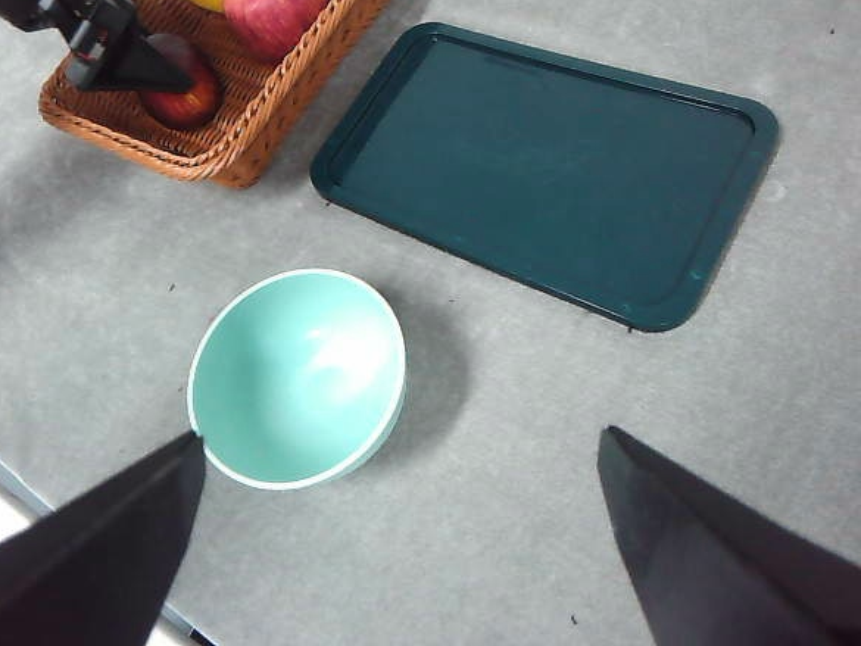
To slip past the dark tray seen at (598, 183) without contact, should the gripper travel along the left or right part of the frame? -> left
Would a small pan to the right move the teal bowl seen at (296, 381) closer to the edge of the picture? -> yes
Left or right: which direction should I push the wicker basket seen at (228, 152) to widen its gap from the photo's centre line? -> left
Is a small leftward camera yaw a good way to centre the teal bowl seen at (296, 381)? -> yes
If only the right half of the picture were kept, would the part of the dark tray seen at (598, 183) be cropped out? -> no
